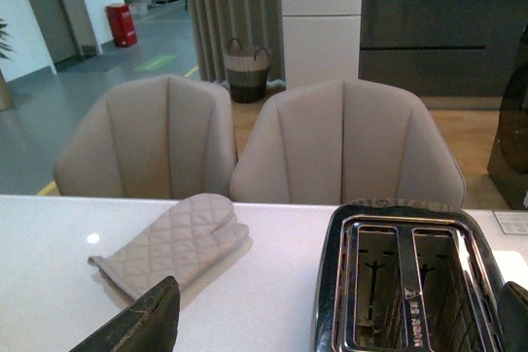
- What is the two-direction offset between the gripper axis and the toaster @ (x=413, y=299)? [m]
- Right: 0.08 meters; down: 0.15 meters
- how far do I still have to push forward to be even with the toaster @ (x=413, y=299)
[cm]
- 15 centimeters
